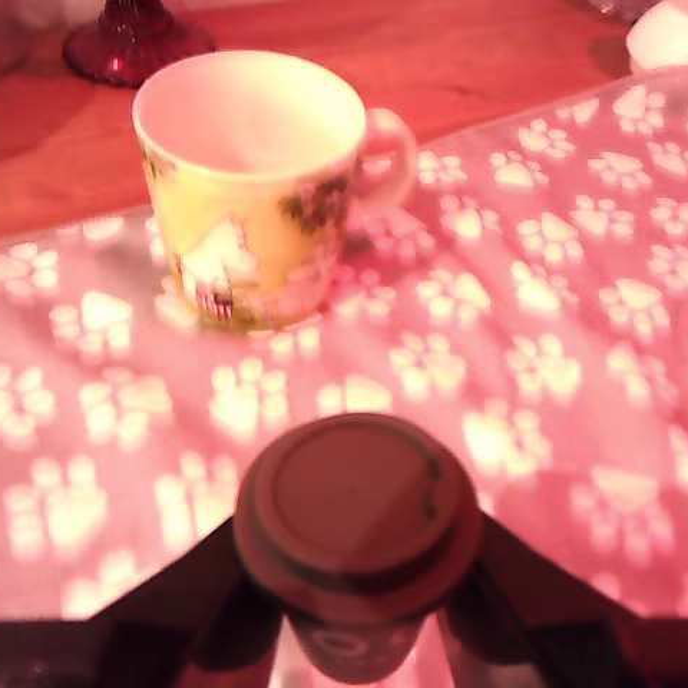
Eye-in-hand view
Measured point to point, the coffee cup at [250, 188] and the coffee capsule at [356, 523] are 14.3 cm apart.
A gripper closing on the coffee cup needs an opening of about 10.7 cm.
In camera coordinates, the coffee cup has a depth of 20.5 cm.
